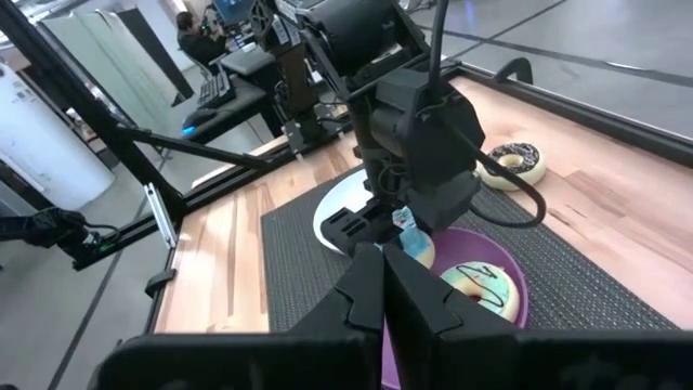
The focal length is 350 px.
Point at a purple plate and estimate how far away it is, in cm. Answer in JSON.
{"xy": [462, 247], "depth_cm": 41.4}
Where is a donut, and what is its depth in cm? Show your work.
Pixel: (478, 277)
Opposite edges: (458, 265), (519, 305)
Span in pixels = sqrt((519 - 458)^2 + (305 - 265)^2) = 73 px
Real span: about 6.9 cm
Depth = focal length * real span / span in pixels = 350 * 6.9 / 73 = 33.1 cm
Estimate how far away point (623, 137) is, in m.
0.459
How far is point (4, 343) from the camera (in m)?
2.259
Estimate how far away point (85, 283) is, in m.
2.467
